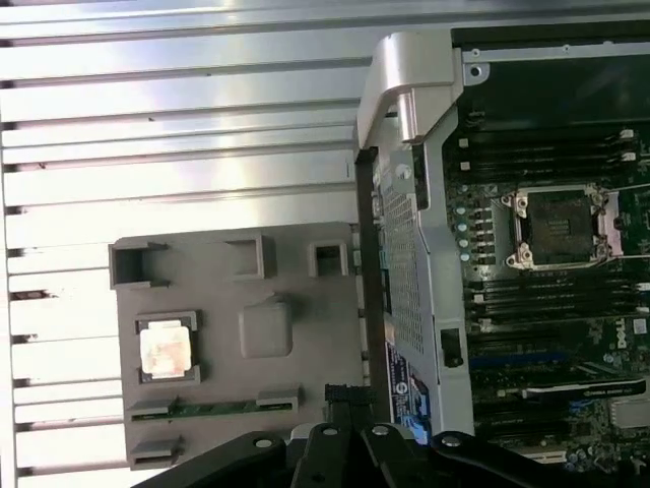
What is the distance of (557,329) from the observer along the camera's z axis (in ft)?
1.18

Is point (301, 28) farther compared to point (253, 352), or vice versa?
point (301, 28)

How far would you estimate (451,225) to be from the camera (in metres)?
0.36

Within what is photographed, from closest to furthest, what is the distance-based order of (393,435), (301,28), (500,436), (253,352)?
1. (393,435)
2. (253,352)
3. (500,436)
4. (301,28)

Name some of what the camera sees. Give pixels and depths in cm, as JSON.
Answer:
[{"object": "slatted worktop", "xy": [183, 123], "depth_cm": 37.6}, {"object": "thin green circuit strip", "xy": [213, 409], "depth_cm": 35.0}, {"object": "grey post", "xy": [267, 330], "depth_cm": 22.7}, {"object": "open computer case", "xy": [410, 81], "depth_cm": 21.1}, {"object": "cpu", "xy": [167, 352], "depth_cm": 34.6}, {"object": "square metal-framed socket", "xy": [562, 226], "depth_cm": 36.2}]

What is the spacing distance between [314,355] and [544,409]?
0.21 metres

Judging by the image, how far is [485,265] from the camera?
1.183 feet

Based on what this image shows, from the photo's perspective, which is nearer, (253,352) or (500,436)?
(253,352)

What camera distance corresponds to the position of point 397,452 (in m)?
0.10

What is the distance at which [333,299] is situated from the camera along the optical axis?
1.206ft

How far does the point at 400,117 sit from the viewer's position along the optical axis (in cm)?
22.1

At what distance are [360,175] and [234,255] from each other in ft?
0.44

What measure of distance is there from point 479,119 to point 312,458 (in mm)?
321

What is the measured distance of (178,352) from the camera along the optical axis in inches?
13.64

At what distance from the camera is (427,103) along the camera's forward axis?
0.21 meters

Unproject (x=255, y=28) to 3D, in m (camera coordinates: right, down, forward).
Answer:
(-0.066, -0.210, 0.381)

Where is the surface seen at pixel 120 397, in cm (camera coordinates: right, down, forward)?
(-18.7, 13.5, 36.4)

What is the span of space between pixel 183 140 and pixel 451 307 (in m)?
0.29
